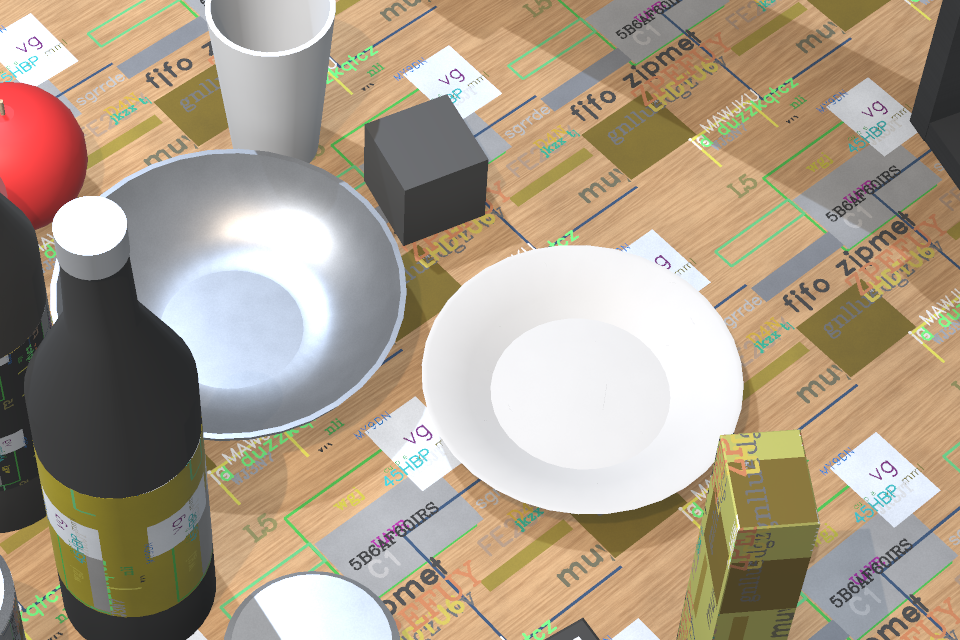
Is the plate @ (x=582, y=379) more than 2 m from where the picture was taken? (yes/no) no
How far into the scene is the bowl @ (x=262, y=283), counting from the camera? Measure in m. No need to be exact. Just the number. 1.4
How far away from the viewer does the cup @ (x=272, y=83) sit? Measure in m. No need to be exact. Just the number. 1.4
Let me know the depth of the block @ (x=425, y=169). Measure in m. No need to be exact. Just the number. 1.4
